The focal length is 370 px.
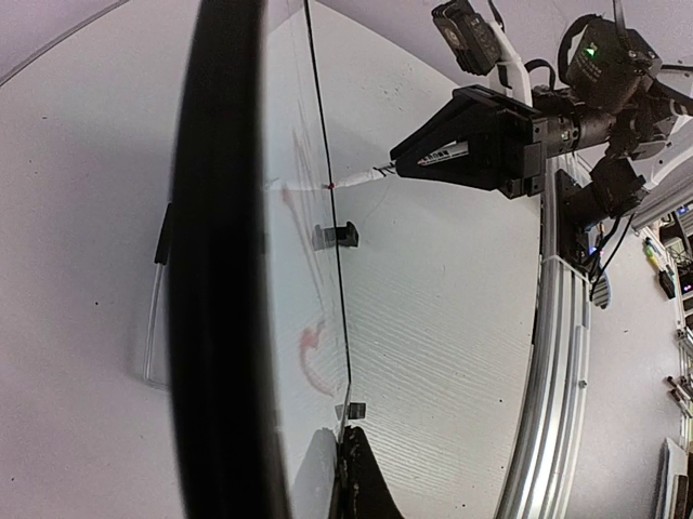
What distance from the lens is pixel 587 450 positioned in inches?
13.73

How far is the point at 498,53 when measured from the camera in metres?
0.21

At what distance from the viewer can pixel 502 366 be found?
1.196ft

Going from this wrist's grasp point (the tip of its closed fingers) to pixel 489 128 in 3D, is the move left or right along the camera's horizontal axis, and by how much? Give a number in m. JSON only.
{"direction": "right", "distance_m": 0.108}

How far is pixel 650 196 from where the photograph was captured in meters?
0.61

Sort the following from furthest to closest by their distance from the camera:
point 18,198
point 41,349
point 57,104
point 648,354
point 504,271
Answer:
point 648,354 → point 504,271 → point 57,104 → point 18,198 → point 41,349

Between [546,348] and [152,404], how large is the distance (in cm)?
42.3

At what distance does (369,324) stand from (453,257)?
13.7 cm

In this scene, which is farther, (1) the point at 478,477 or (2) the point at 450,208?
(2) the point at 450,208

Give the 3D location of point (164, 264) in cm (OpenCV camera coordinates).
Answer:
(-14.2, 0.9, 28.0)

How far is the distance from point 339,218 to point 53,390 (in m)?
0.30

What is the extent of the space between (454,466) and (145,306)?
1.011 feet

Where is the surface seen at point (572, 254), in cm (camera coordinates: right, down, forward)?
(35.4, 0.3, 48.0)

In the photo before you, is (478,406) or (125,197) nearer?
(125,197)

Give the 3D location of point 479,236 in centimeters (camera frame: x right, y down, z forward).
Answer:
(17.5, -2.1, 43.2)

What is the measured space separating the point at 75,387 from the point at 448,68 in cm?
69.0

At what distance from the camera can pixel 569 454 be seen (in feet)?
1.09

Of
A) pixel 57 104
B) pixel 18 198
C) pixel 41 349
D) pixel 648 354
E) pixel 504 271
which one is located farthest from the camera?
pixel 648 354

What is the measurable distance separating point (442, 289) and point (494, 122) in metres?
0.19

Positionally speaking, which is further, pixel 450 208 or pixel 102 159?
pixel 450 208

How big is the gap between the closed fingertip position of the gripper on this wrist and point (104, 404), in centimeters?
22.2

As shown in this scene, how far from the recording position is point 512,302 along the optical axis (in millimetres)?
409

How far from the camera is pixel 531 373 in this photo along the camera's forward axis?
1.232ft

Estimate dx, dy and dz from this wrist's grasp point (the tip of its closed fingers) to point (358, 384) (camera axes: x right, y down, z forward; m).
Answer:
(0.018, 0.060, 0.207)

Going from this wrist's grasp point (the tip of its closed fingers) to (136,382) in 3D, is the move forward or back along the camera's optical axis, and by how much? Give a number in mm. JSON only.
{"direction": "forward", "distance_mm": 143}

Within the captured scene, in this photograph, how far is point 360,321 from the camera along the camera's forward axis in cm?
32.5

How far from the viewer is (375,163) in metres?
0.41
